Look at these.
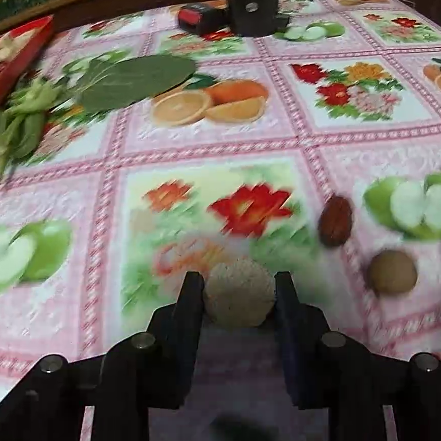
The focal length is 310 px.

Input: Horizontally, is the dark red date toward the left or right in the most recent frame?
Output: right
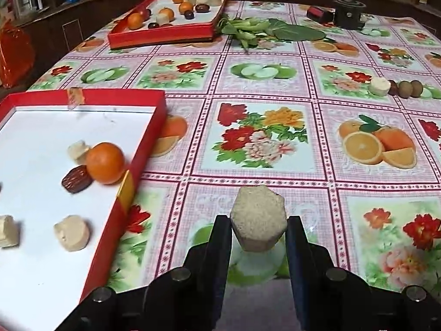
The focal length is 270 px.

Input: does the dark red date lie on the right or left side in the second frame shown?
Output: left
